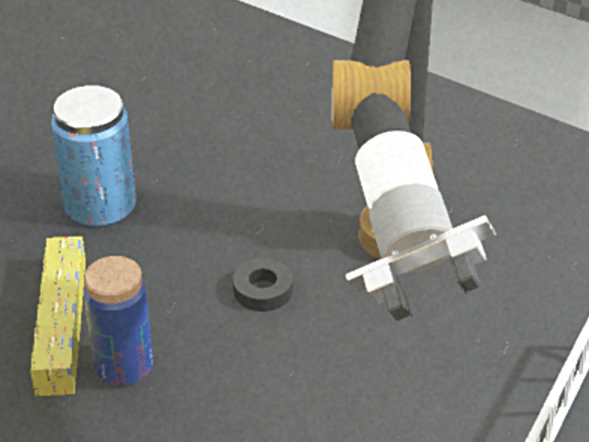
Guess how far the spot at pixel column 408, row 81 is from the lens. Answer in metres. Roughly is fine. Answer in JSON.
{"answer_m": 1.1}
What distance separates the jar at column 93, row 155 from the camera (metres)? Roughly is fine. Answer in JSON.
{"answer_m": 1.4}
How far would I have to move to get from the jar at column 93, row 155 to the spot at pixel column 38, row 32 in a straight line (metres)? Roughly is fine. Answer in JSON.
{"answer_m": 0.5}
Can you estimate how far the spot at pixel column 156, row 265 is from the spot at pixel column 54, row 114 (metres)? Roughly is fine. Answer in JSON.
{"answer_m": 0.2}
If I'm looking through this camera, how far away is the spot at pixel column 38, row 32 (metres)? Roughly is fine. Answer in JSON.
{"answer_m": 1.8}
